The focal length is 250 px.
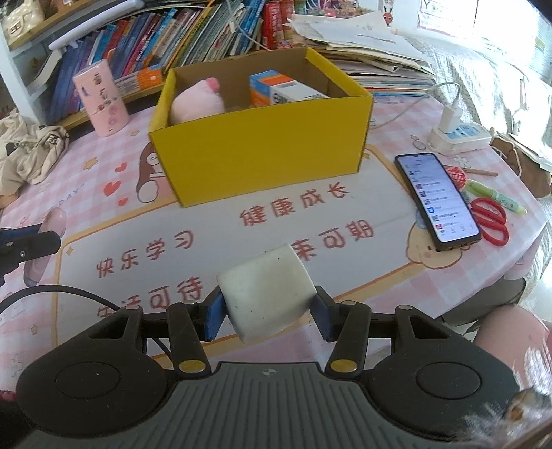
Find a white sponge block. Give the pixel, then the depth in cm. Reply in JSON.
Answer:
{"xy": [267, 291], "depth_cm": 13.1}

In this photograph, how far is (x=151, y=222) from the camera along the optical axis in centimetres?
31.4

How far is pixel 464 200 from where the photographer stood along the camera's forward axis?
0.905 feet

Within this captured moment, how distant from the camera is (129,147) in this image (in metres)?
0.425

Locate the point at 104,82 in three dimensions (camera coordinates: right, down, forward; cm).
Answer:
(-33.0, -30.0, 38.4)

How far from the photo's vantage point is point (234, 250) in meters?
0.282

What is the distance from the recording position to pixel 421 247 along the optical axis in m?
0.265

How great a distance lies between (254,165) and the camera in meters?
0.291

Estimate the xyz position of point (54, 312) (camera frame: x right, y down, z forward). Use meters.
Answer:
(-0.283, 0.109, 0.244)

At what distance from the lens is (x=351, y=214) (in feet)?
0.978

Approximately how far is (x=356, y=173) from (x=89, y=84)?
52.2cm

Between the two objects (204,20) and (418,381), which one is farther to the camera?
(204,20)

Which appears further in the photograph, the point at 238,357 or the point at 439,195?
the point at 439,195

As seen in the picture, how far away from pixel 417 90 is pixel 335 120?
40.7 cm

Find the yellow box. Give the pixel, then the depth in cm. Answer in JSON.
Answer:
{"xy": [262, 151], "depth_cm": 27.7}

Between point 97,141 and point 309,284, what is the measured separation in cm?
57.1

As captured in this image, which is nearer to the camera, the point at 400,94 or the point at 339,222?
the point at 339,222

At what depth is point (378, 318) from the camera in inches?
3.45

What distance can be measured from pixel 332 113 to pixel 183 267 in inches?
9.21
